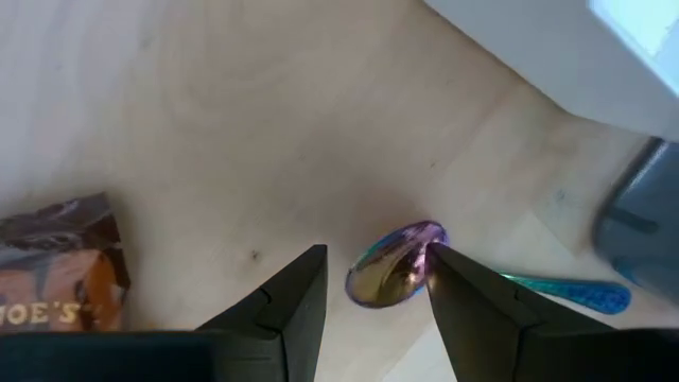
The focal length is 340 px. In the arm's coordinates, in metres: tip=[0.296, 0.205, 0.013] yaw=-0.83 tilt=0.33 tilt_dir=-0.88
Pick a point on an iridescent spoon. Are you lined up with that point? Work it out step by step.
Iridescent spoon: at (395, 270)
Where the gripper would land: (354, 230)
Offset right in the picture: about 0.007 m
Offset up in the picture: about -0.007 m
Picture right, in the arm's axes = (cos(yaw), sin(yaw)) = (cos(-0.83), sin(-0.83)) = (0.675, -0.738)
Picture up, in the arm's axes = (-sin(yaw), cos(yaw)) = (0.738, 0.675)
Move = offset right * picture right + offset up * picture up = 0.007 * (0.675, -0.738) + (-0.007) * (0.738, 0.675) = (0.000, -0.010) m
New position = tip + move = (0.296, 0.205) + (0.000, -0.010) = (0.296, 0.195) m
Length of the move = sqrt(0.000^2 + (-0.010)^2) = 0.010 m
Lined up (within 0.02 m)? 0.010 < 0.02, so yes
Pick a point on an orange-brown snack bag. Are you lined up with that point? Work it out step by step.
Orange-brown snack bag: at (58, 264)
Where the gripper would land: (354, 230)
Offset right in the picture: about -0.080 m
Offset up in the picture: about 0.015 m (measured in the arm's xy plane; from this camera angle, the point appears below the landing spot)
Picture right, in the arm's axes = (cos(yaw), sin(yaw)) = (cos(-0.83), sin(-0.83)) = (0.675, -0.738)
Picture up, in the arm's axes = (-sin(yaw), cos(yaw)) = (0.738, 0.675)
Move = offset right * picture right + offset up * picture up = -0.080 * (0.675, -0.738) + 0.015 * (0.738, 0.675) = (-0.043, 0.069) m
New position = tip + move = (0.296, 0.205) + (-0.043, 0.069) = (0.253, 0.274) m
Length of the move = sqrt((-0.043)^2 + 0.069^2) = 0.081 m
Lined up (within 0.02 m)? 0.081 >= 0.02, so no
